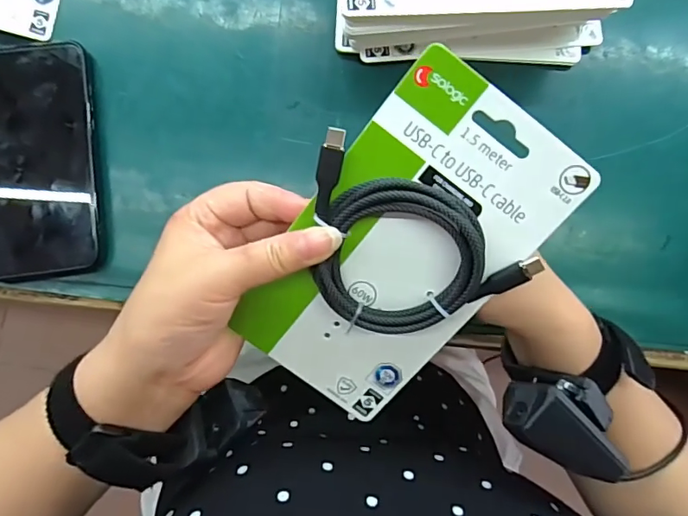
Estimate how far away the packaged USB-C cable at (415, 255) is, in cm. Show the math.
Edge pixels: (521, 107), (301, 379)
Real size ~ 16.9 cm
Apparent size = sqrt((521 - 301)**2 + (379 - 107)**2) = 350 px
Focal length ~ 480 px
Distance = focal length * real size / apparent size = 480 * 16.9 / 350 = 23.2 cm
